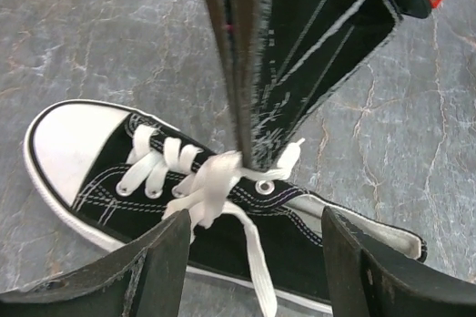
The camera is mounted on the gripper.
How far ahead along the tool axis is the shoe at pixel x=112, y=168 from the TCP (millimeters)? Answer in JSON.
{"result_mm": 58}
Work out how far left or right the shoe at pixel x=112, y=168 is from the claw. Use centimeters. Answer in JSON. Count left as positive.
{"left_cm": 8.7}
